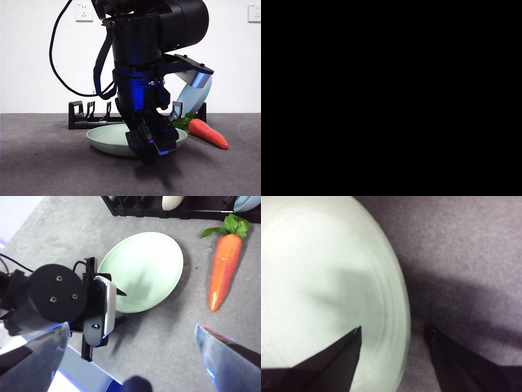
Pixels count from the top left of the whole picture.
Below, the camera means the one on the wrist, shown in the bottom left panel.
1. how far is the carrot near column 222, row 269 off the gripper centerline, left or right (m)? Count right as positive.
0.15
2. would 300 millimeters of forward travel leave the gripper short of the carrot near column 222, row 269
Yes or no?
No
